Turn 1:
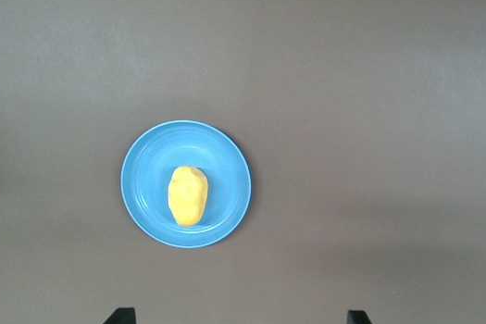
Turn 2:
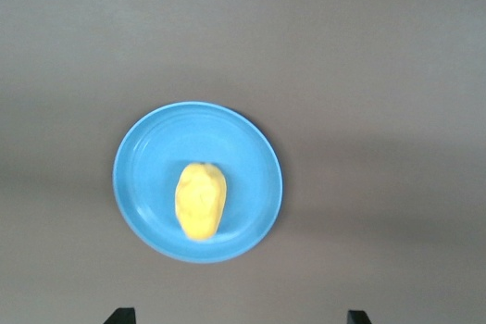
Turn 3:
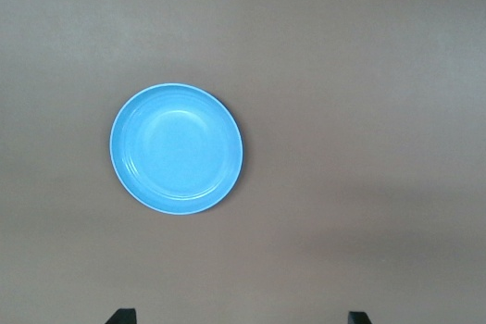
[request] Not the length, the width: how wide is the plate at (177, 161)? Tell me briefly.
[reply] I'd put it at 200 millimeters.
